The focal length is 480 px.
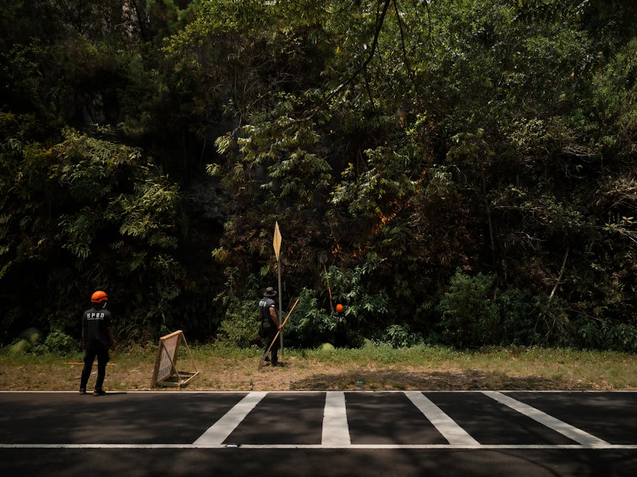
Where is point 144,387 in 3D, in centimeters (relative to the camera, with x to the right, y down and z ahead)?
(-342, 292, 954)

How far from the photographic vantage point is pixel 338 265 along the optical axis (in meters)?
15.5

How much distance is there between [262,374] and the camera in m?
10.8

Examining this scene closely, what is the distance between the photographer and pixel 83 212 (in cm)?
1415

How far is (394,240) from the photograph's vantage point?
591 inches

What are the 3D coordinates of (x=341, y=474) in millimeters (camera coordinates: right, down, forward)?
(208, 2174, 4439)

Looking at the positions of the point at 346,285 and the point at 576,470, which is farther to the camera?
the point at 346,285

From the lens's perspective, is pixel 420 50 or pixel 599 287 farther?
pixel 599 287

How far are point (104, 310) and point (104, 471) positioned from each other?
487 cm

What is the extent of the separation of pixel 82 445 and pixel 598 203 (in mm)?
15132

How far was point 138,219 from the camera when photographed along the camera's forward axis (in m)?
14.2

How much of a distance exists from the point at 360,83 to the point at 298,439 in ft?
24.7

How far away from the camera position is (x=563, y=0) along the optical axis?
8.52 metres

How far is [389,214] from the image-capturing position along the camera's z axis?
624 inches

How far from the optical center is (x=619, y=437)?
5626mm

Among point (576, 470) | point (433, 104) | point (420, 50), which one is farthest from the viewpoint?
point (433, 104)

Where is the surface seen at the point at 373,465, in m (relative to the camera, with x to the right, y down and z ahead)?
(0.53, 2.20, 4.67)

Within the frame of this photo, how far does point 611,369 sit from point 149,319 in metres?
12.2

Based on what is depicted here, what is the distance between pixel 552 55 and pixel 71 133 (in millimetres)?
13357

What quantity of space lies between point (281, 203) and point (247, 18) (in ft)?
25.2

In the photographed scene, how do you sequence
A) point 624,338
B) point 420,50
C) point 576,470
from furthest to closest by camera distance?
point 624,338, point 420,50, point 576,470

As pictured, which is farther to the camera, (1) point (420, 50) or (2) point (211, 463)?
(1) point (420, 50)

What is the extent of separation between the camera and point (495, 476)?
4360mm
